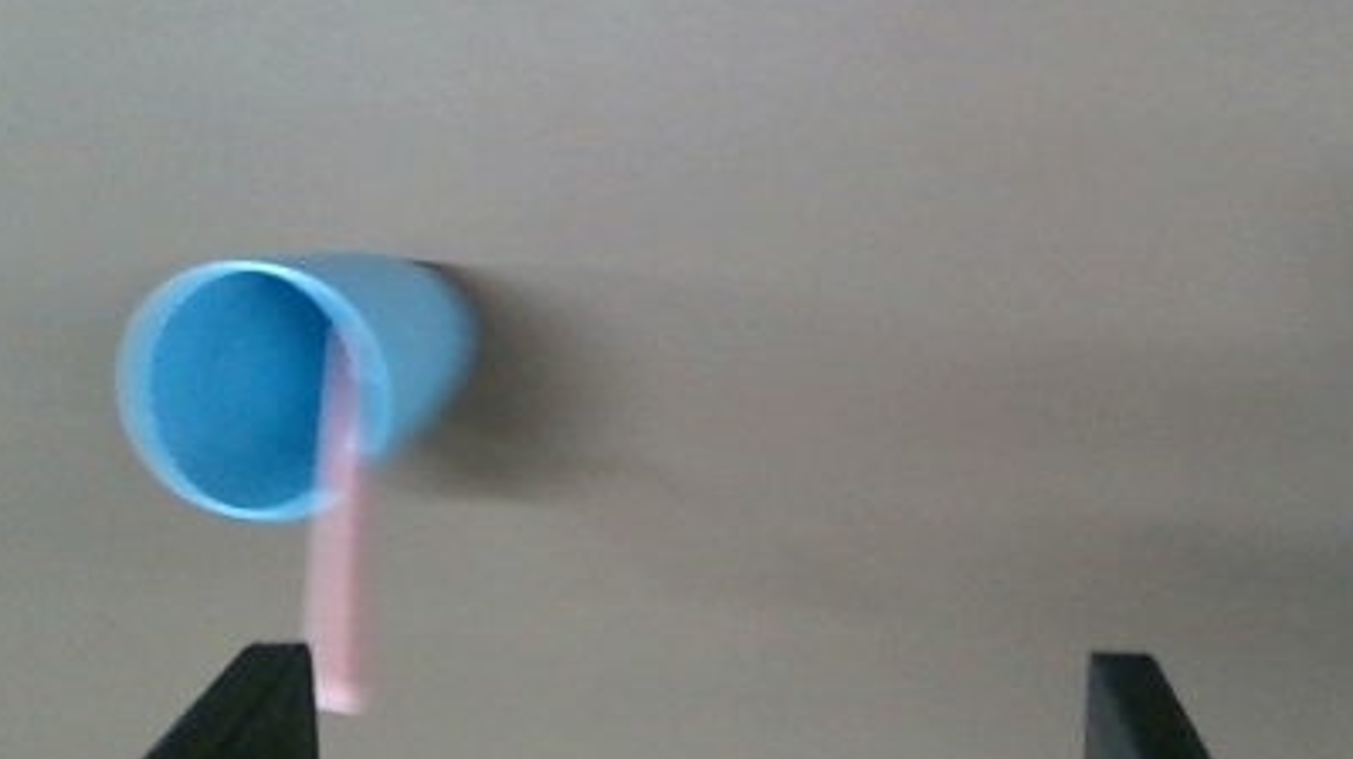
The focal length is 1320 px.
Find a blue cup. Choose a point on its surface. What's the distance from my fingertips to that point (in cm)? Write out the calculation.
Where the fingertips would meet: at (715, 682), depth ~ 16.4 cm
Blue cup: at (225, 350), depth ~ 43.3 cm
Ahead = object depth - fingertip depth = 43.3 - 16.4 = 26.9 cm
Right of the fingertips ~ -18.0 cm
Down from the fingertips ~ -1.1 cm
Total distance = sqrt(ahead**2 + right**2 + down**2) = sqrt(26.9**2 + (-18.0)**2 + (-1.1)**2) = 32.4 cm
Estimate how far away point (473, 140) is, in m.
0.48
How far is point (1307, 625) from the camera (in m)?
0.46
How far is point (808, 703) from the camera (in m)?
0.48
